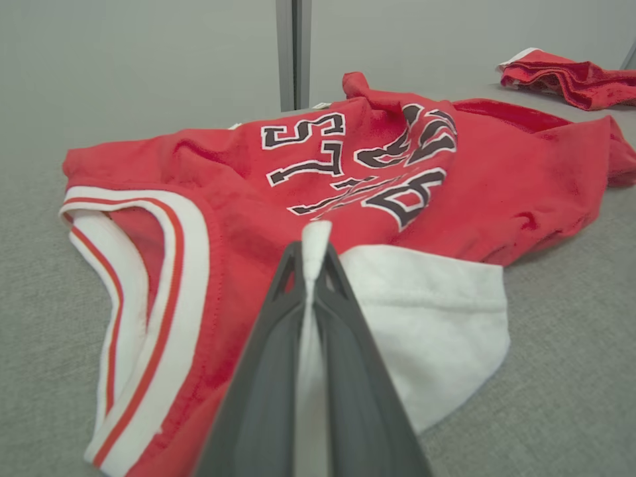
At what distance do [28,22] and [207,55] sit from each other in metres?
0.248

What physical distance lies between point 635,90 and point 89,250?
593mm

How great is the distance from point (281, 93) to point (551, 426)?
0.643m

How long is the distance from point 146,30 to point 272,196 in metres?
0.486

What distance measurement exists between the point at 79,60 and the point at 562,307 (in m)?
0.666

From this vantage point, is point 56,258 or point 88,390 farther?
point 56,258

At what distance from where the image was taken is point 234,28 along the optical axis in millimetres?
532

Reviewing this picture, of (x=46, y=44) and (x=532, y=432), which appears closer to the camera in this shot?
(x=532, y=432)

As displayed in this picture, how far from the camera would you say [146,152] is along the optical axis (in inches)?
7.82

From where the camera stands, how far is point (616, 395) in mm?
143

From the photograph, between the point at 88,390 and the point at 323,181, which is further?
the point at 323,181

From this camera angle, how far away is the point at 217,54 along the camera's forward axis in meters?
0.548

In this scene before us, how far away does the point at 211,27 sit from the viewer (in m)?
0.518

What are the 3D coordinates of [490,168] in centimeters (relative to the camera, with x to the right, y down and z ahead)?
(12.7, -5.1, 23.6)

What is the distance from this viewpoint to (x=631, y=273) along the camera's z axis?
19.3cm

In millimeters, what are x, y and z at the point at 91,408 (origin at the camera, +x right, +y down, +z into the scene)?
(-91, 69, 130)

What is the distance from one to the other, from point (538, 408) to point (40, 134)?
724 millimetres

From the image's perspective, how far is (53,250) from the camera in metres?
0.190

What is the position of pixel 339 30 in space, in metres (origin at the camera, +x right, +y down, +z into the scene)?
(0.042, -0.391, 0.595)

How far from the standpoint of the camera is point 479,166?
23.9cm

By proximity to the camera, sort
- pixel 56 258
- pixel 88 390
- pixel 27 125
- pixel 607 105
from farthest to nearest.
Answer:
pixel 27 125 > pixel 607 105 > pixel 56 258 > pixel 88 390

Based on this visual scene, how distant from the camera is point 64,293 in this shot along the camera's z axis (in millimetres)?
168

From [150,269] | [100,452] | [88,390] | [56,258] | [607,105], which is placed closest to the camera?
[100,452]
